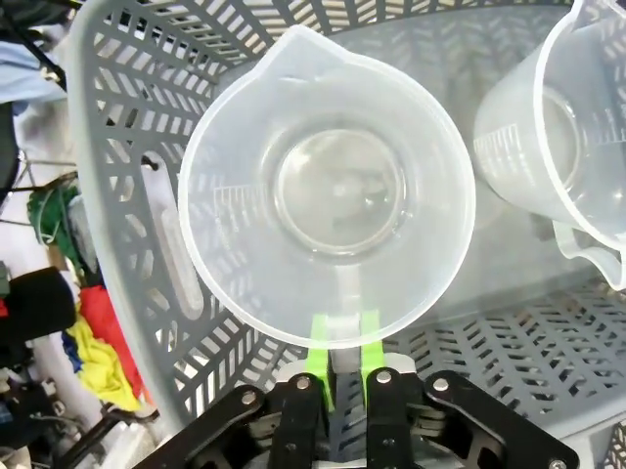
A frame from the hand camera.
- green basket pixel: not in view
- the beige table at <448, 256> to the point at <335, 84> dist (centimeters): not found
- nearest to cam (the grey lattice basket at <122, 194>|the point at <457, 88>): grey lattice basket at <122, 194>
